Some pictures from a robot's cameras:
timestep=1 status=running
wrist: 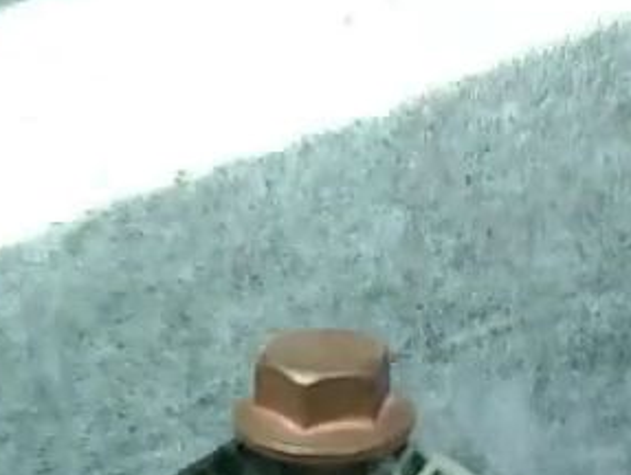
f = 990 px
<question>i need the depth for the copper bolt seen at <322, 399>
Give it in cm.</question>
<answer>11.1</answer>
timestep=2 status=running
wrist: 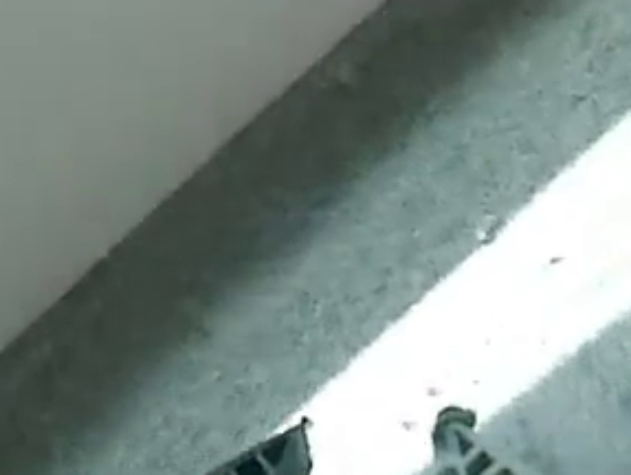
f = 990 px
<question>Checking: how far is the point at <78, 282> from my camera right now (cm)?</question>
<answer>48.9</answer>
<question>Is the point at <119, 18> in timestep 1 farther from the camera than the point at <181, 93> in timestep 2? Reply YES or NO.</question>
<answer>NO</answer>
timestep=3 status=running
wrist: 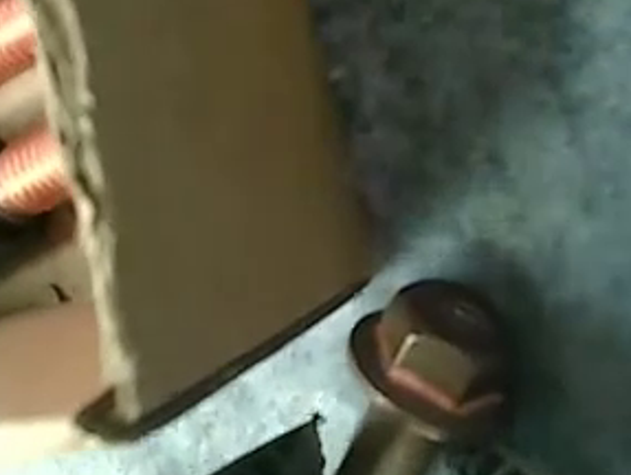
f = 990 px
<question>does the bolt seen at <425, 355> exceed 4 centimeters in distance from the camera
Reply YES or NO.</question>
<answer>YES</answer>
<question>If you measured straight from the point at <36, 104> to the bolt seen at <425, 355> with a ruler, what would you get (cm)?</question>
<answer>6.7</answer>
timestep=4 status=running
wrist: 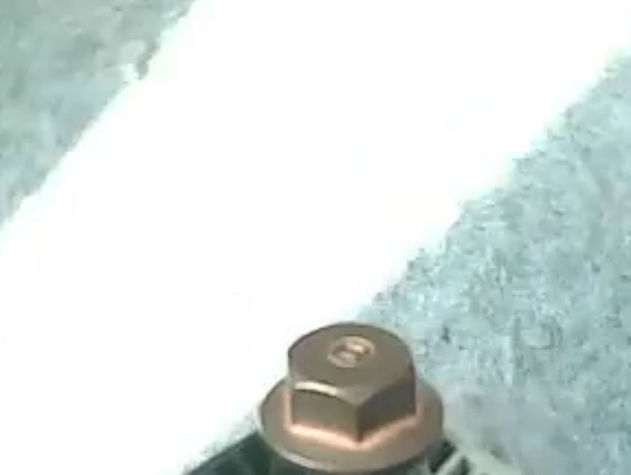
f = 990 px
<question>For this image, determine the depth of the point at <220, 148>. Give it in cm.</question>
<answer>24.9</answer>
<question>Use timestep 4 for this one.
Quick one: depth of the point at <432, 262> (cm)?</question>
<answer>23.6</answer>
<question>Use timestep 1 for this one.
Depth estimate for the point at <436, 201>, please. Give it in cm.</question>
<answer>24.1</answer>
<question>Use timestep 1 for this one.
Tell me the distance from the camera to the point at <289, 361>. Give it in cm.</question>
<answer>11.5</answer>
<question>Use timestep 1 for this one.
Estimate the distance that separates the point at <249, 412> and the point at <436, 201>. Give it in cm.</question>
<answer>13.2</answer>
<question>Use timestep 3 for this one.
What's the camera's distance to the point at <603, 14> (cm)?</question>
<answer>10.3</answer>
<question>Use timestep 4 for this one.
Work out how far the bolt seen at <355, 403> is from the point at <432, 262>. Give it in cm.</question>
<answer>12.5</answer>
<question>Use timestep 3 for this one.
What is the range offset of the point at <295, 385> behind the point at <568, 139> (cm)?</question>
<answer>2.4</answer>
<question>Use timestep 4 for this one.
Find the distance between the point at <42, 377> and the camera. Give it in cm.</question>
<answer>25.9</answer>
